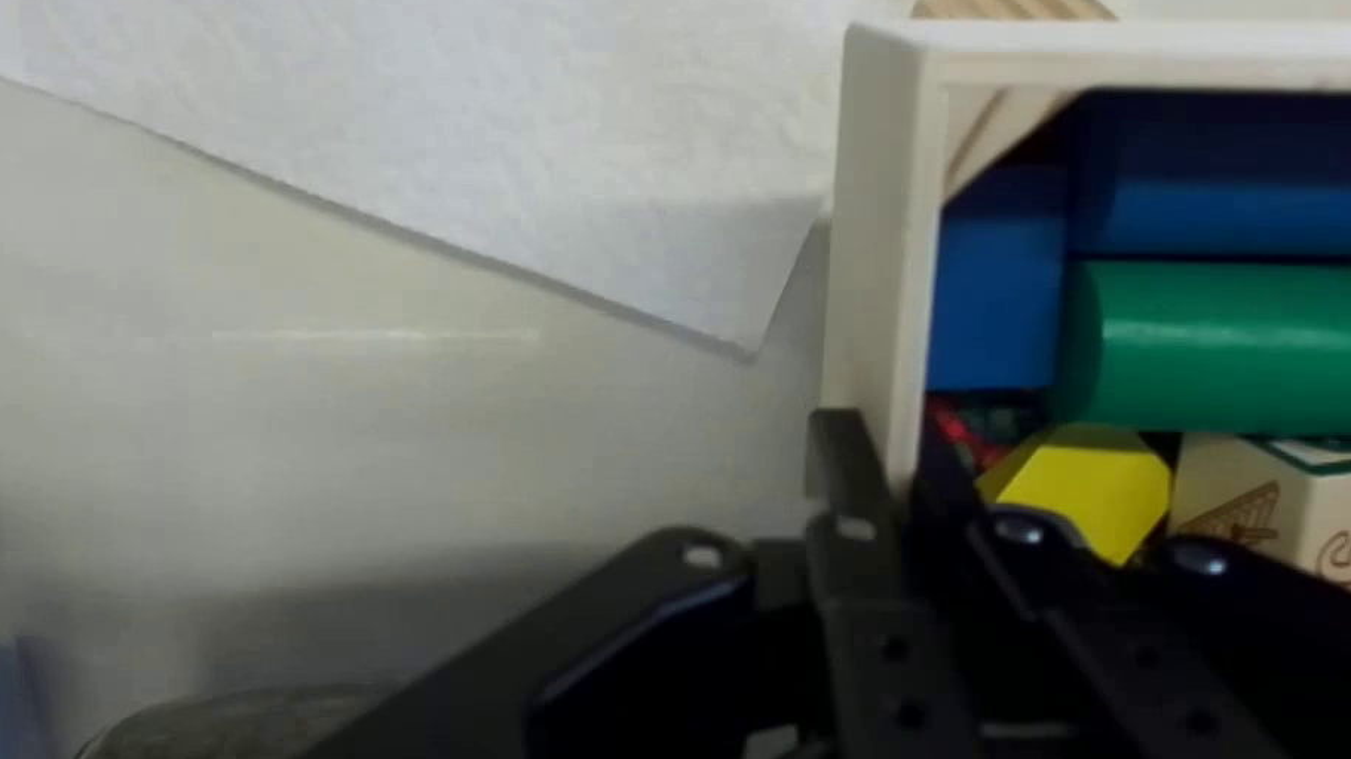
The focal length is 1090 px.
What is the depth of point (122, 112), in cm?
25.2
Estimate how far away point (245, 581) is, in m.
0.307
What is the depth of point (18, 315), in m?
0.270
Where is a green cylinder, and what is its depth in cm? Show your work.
Location: (1273, 351)
Edges: (1261, 434), (1265, 264)
Apparent size = √((1265 − 1261)² + (434 − 264)²) = 170 px
True size ≈ 2.7 cm
Distance from the camera = focal length × true size ÷ apparent size = 1090 × 2.7 ÷ 170 = 17.3 cm
